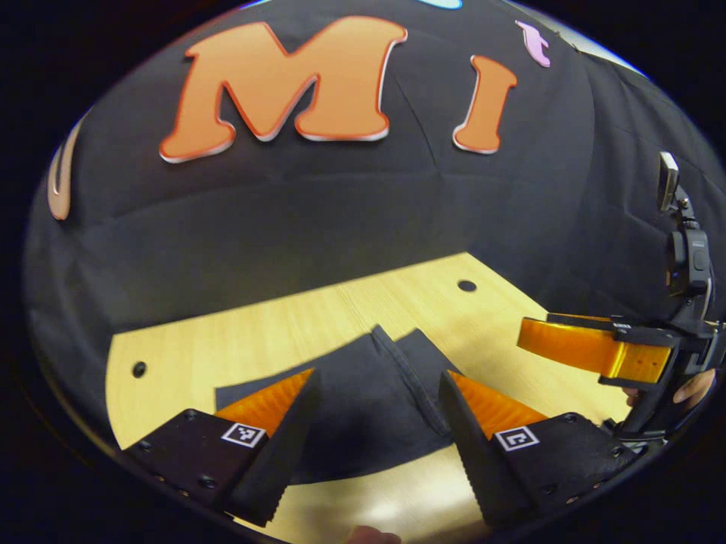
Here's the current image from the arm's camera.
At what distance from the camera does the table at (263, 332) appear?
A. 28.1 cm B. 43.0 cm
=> B
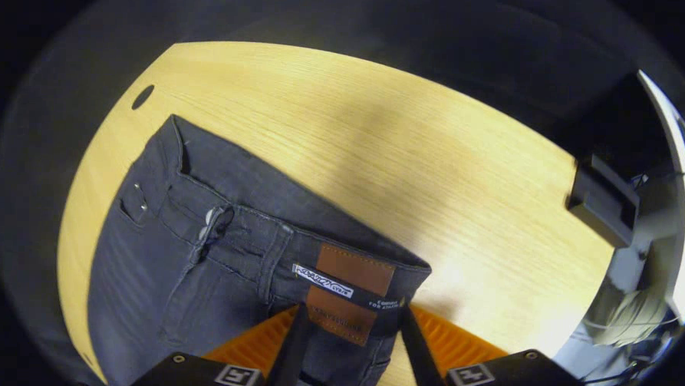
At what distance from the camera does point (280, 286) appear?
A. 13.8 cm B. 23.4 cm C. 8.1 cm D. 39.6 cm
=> A
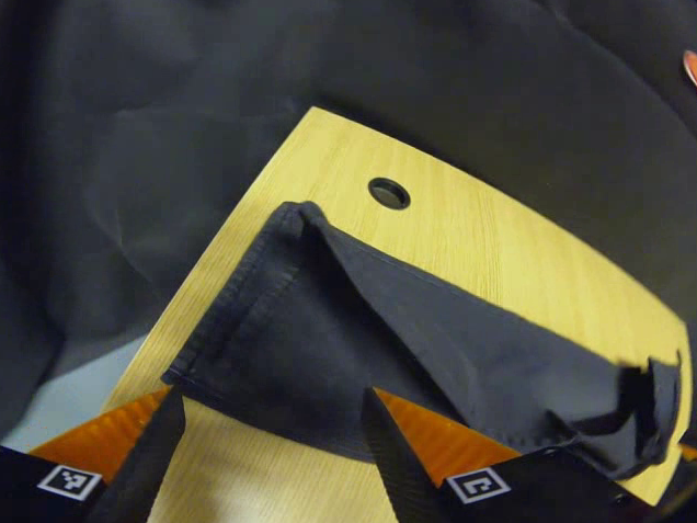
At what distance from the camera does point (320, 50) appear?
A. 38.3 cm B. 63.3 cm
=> A
